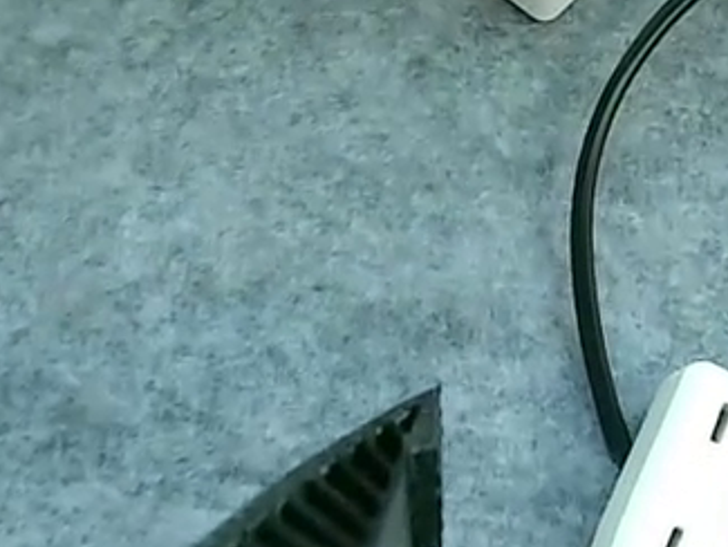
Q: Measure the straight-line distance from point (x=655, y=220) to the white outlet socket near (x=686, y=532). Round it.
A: 7 centimetres
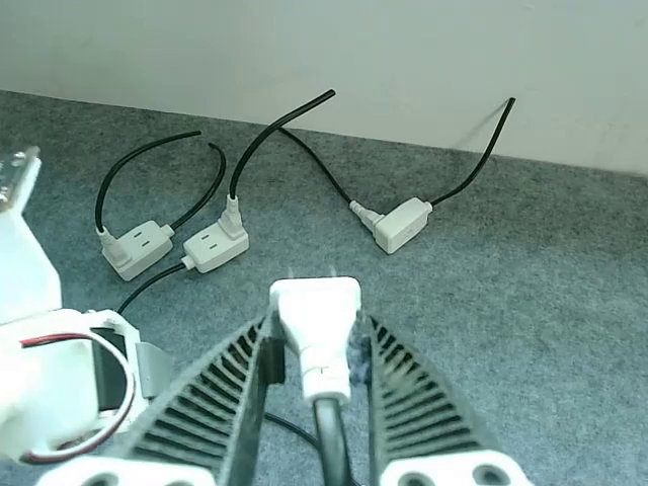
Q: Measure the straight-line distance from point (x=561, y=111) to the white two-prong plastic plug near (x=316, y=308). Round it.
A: 37 centimetres
